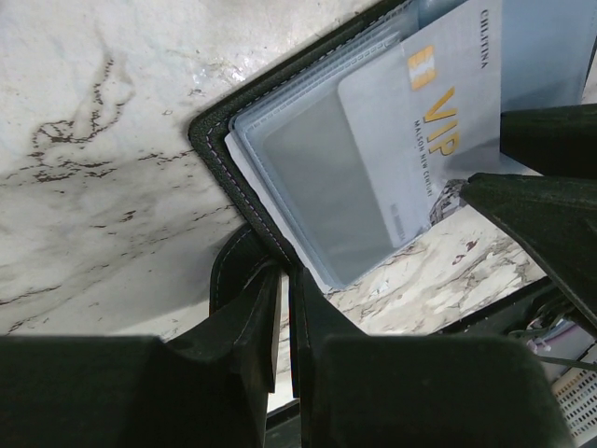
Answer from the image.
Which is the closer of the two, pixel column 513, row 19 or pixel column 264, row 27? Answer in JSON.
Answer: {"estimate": "pixel column 264, row 27"}
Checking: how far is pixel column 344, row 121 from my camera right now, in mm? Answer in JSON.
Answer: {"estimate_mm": 111}
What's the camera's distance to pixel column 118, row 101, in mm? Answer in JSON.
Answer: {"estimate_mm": 87}
